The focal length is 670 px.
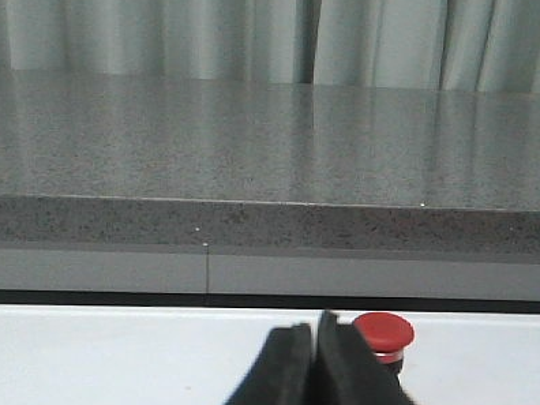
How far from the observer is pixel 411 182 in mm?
607

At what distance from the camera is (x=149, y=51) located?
1.095 meters

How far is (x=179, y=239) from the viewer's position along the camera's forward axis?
21.92 inches

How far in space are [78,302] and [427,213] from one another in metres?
0.309

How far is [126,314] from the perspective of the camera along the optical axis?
1.855 ft

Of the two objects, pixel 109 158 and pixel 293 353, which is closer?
pixel 293 353

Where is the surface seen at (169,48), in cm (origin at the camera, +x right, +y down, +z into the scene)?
(-15.9, -24.5, 108.3)

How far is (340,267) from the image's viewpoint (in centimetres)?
57.4

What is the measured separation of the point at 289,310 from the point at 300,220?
0.083 meters

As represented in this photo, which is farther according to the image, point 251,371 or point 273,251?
point 273,251

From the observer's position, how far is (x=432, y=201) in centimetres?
56.0

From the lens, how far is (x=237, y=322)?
554mm

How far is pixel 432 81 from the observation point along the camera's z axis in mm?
1067

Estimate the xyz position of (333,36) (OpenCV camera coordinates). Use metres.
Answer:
(0.098, -0.257, 1.036)

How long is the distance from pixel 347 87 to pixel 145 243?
59.8 centimetres

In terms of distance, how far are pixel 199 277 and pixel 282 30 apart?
571 mm

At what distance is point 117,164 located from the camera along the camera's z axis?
0.631m

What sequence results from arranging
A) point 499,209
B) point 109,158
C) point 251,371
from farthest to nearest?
point 109,158, point 499,209, point 251,371

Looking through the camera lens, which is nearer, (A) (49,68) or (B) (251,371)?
(B) (251,371)

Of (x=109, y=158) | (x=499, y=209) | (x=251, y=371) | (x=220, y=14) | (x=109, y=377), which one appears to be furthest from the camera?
(x=220, y=14)

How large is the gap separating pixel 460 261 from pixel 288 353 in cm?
48.9

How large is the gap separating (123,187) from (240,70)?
1.887ft

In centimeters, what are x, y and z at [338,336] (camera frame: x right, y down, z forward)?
(1.2, 2.3, 11.3)
